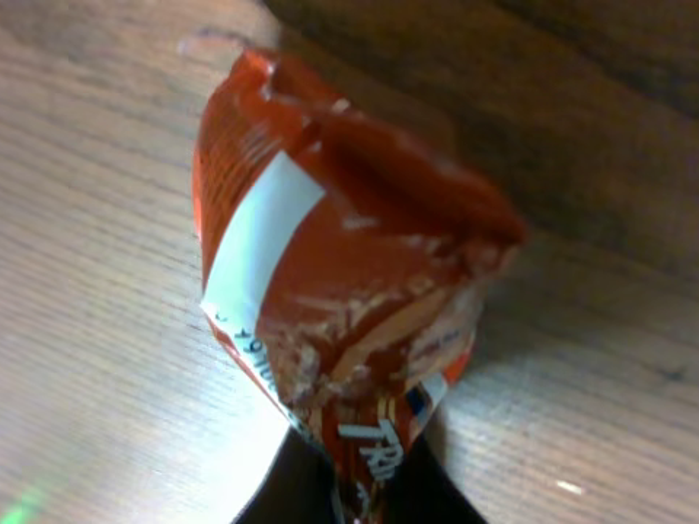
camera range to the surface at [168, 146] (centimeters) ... 8
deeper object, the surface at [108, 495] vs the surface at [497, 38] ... surface at [108, 495]
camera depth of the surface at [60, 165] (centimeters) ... 9
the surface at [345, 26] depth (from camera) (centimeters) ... 7
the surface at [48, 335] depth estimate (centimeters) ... 12
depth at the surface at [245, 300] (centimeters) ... 7
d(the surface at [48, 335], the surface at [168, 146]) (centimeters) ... 7
